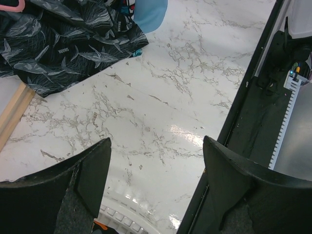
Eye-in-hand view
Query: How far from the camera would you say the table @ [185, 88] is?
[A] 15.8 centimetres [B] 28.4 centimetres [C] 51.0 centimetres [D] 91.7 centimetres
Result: C
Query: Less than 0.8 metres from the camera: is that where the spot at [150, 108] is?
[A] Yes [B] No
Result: A
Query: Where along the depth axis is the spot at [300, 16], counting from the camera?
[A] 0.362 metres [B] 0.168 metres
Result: A
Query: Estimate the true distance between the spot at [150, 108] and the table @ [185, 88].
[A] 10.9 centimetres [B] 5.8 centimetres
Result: A
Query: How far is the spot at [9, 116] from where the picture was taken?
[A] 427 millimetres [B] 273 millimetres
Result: A
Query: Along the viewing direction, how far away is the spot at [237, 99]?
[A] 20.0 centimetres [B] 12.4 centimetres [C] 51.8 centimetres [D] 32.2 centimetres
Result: C
